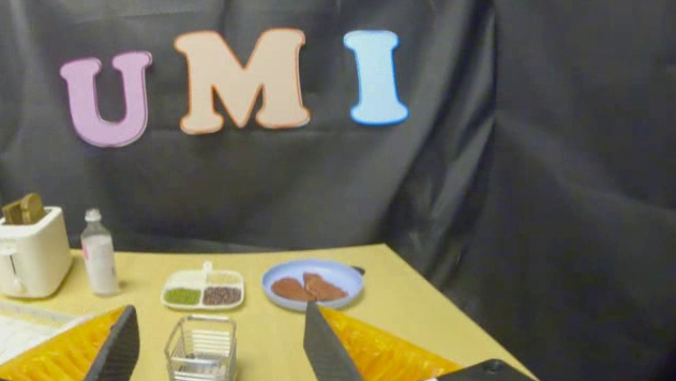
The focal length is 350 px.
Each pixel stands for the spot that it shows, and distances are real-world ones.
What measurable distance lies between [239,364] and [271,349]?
59 millimetres

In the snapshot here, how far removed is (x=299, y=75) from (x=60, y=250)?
2.636 ft

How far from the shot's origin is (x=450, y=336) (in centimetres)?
51.5

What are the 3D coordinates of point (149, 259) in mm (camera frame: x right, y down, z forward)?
(-440, 197, 738)

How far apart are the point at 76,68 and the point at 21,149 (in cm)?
35.6

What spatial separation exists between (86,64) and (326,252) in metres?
0.920

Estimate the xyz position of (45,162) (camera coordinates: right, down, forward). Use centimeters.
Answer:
(-86.2, -9.1, 77.9)

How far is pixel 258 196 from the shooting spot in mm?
952

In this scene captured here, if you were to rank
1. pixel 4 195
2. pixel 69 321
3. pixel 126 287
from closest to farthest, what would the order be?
pixel 69 321 → pixel 126 287 → pixel 4 195

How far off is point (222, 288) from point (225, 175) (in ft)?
1.325

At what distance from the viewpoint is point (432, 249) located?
103.3 cm

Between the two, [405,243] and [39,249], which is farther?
[405,243]

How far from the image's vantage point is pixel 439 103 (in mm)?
994

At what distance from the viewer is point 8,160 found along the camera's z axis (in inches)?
29.08

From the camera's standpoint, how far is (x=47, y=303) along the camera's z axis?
469mm

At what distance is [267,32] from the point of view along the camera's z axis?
0.896 m

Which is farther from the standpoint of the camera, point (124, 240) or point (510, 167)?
point (510, 167)

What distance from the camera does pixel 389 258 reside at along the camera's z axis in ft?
2.733

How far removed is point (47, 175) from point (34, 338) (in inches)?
27.01

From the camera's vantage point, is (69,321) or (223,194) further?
(223,194)

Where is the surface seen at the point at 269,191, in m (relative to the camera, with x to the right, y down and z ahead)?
(-0.188, 0.004, 0.954)

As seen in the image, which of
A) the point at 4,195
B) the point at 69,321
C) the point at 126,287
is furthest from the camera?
the point at 4,195

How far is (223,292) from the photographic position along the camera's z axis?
2.029 feet
